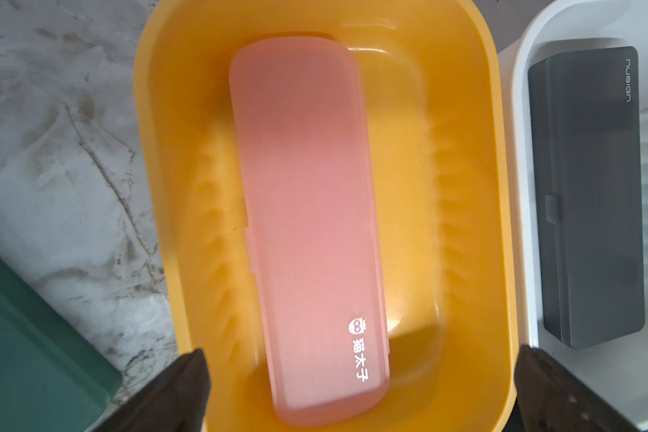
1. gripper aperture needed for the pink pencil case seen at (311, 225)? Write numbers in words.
Seven centimetres.
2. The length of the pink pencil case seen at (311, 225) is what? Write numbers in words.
Twenty-one centimetres.
